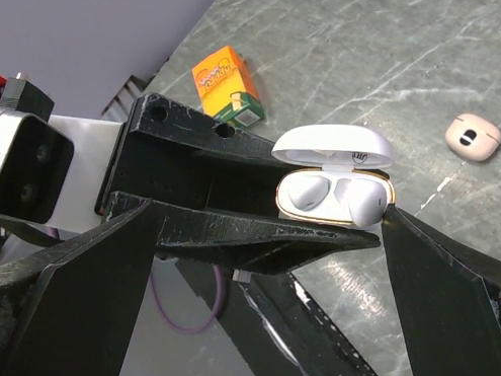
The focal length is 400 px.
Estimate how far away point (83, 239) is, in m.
0.105
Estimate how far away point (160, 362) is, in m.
0.556
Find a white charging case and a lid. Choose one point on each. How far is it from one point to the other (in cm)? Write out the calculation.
White charging case: pixel (332, 151), depth ≈ 16.4 cm
Lid: pixel (352, 146), depth ≈ 15.7 cm
Offset across the image ≈ 0.7 cm
Depth offset = 16.4 − 15.7 = 0.7 cm
Distance = √(offset across the image² + depth offset²) = √(0.7² + 0.7²) = 1.0 cm
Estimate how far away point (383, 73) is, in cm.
52.4
